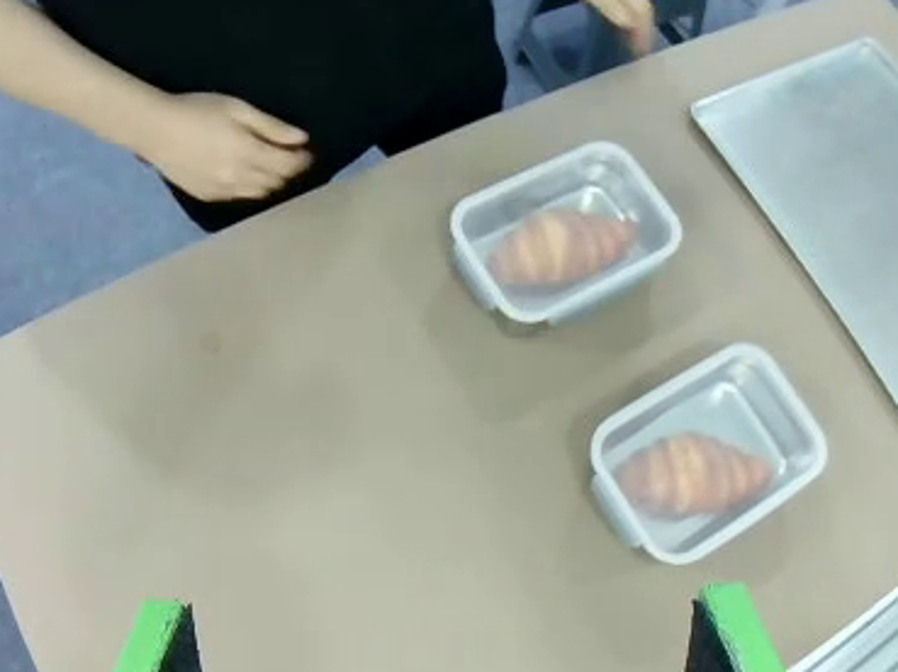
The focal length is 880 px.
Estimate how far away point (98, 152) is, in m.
1.871
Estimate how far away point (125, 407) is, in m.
0.742
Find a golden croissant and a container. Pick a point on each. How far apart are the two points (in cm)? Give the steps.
Golden croissant: pixel (680, 478), depth ~ 71.1 cm
Container: pixel (733, 400), depth ~ 77.3 cm
Gap in the image plane ~ 9.2 cm
Depth gap = 77.3 - 71.1 = 6.2 cm
Distance = sqrt(gap in the image plane**2 + depth gap**2) = sqrt(9.2**2 + 6.2**2) = 11.1 cm
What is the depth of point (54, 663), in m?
0.664
